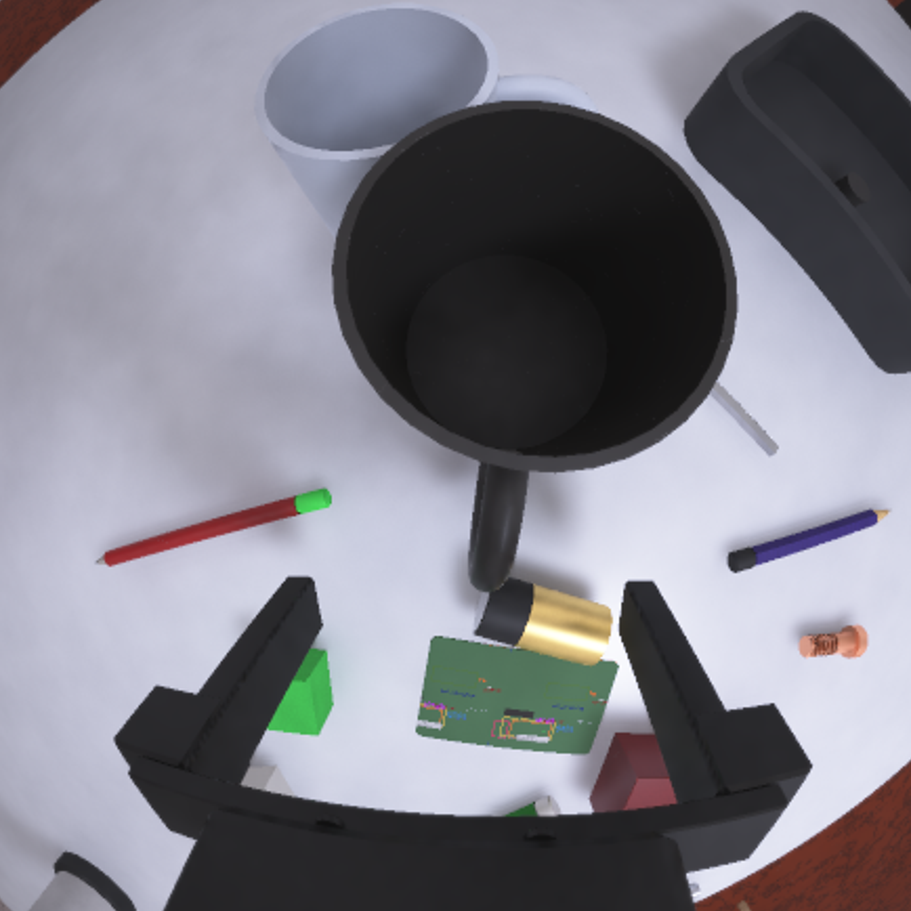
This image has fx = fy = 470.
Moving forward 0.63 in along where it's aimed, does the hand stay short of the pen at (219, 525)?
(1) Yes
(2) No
1
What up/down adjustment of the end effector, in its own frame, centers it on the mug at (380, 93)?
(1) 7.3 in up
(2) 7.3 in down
1
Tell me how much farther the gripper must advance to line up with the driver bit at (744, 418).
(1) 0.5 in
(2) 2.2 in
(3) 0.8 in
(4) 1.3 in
2
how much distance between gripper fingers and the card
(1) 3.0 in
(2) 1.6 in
1
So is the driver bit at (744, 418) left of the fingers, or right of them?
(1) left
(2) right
2
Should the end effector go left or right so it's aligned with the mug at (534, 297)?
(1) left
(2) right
2
